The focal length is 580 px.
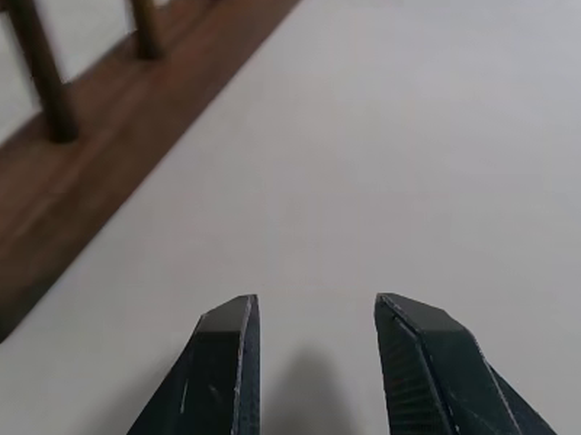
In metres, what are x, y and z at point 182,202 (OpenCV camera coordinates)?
(-0.028, -0.004, 0.147)

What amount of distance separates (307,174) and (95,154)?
55 mm

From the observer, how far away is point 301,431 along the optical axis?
0.342ft

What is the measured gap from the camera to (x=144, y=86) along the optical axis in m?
0.147

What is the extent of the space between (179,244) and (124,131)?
0.099 feet

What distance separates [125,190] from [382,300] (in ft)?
0.252

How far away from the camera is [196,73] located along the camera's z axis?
162mm

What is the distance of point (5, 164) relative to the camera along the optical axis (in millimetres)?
125

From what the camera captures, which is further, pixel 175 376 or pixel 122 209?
pixel 122 209

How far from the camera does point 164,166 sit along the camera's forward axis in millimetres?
156

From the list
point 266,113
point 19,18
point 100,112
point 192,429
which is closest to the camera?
point 192,429

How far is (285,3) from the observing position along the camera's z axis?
8.07 inches

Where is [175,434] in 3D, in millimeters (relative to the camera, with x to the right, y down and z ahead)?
(-13, 25, 65)

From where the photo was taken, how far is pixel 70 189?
0.124 metres

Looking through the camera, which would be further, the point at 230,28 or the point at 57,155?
the point at 230,28

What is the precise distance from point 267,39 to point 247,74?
0.021 m

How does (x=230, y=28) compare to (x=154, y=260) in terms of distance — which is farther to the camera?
(x=230, y=28)

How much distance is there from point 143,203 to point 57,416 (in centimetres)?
5.9

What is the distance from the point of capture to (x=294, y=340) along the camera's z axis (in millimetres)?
118

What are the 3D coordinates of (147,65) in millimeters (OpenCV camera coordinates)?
(-38, -40, 153)

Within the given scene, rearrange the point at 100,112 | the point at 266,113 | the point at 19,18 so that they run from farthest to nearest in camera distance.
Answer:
the point at 266,113 > the point at 100,112 > the point at 19,18

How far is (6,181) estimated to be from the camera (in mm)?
122

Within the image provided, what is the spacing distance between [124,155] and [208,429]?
9.1cm
